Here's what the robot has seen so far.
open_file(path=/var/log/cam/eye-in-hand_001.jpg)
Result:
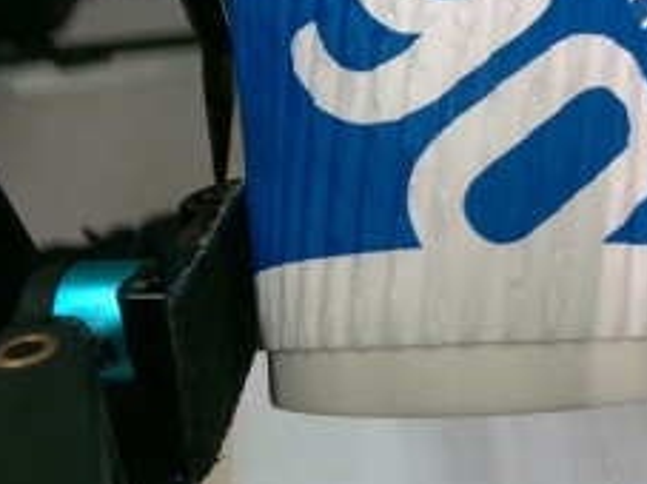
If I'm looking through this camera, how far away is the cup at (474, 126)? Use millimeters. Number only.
74
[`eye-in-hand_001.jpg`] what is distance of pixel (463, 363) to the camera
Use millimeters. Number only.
77
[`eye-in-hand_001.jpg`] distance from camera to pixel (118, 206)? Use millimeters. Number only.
1116
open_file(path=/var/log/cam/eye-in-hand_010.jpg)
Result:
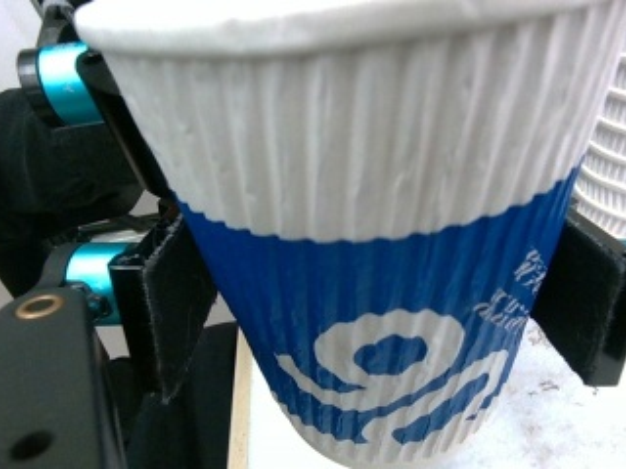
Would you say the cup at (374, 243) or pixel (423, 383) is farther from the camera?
pixel (423, 383)
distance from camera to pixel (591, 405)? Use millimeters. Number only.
203
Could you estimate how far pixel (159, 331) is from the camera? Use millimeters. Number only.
79
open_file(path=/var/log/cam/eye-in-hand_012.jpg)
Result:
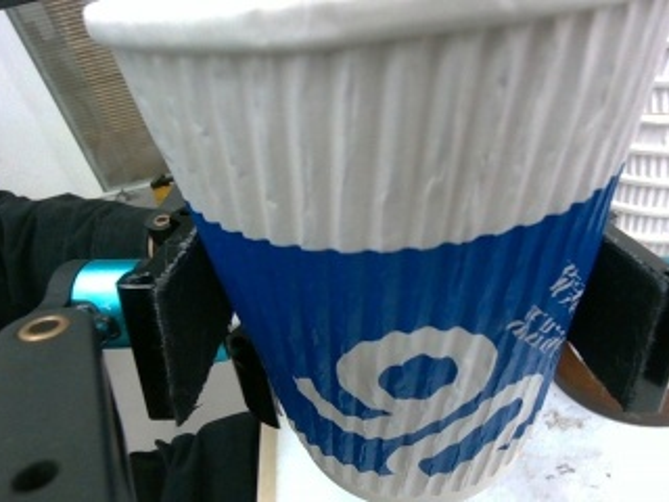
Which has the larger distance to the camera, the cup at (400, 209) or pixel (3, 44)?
pixel (3, 44)
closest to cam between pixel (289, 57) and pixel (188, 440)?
pixel (289, 57)
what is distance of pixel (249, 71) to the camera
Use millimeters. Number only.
49
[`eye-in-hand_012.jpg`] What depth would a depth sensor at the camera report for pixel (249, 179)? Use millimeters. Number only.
59
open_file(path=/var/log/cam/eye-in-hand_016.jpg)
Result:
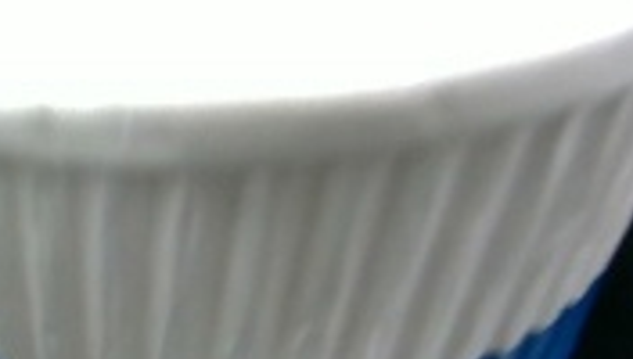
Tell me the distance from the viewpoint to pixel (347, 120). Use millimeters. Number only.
50
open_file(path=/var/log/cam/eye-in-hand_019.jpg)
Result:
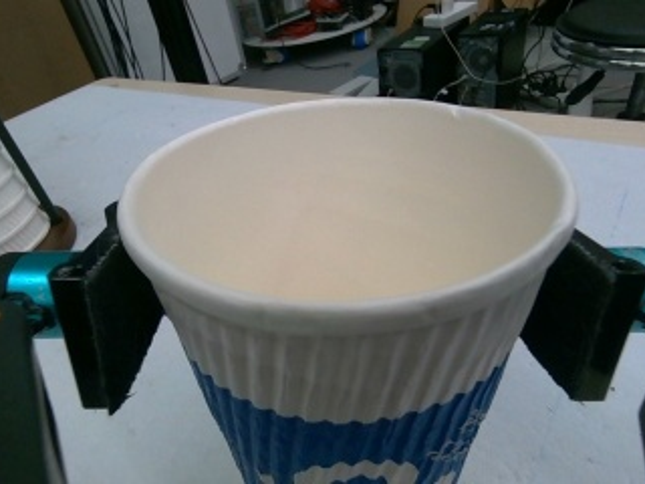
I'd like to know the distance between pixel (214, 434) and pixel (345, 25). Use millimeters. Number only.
2952
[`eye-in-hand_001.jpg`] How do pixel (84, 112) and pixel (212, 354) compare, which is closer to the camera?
pixel (212, 354)
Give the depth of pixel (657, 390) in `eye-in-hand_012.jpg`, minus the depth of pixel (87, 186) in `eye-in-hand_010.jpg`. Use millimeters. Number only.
-226
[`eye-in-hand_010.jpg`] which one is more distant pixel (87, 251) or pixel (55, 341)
pixel (87, 251)
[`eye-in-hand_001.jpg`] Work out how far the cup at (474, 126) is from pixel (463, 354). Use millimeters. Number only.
29
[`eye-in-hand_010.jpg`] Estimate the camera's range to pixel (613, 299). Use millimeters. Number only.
72
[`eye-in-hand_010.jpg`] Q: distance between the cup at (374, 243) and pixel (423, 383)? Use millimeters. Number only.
37
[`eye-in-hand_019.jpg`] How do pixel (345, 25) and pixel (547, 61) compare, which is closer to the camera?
pixel (547, 61)
